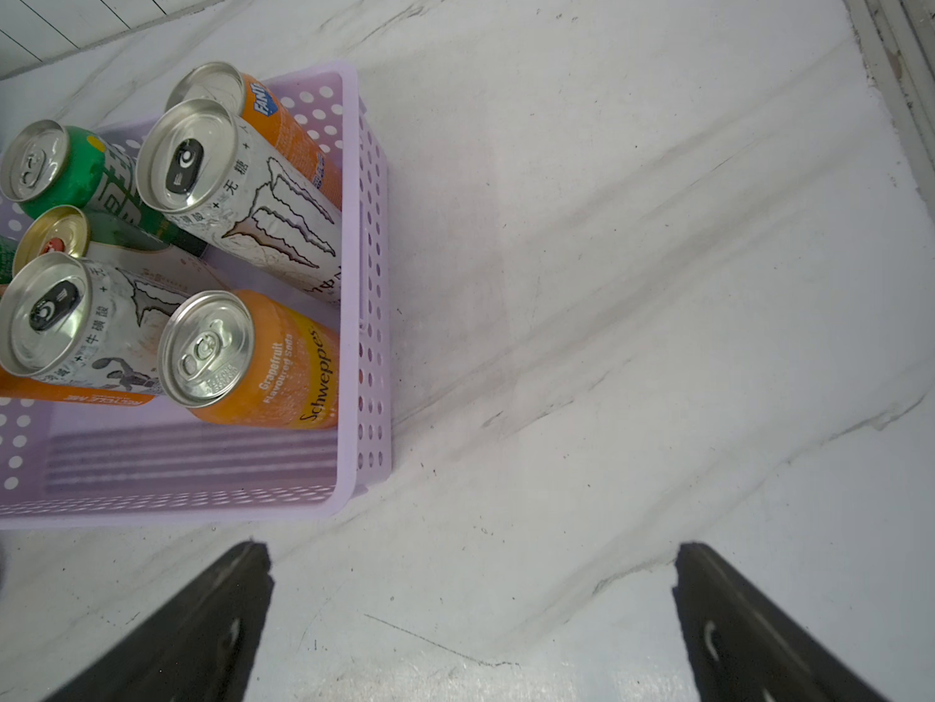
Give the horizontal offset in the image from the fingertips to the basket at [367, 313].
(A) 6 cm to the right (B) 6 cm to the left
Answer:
B
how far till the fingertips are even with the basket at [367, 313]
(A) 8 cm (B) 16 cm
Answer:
B
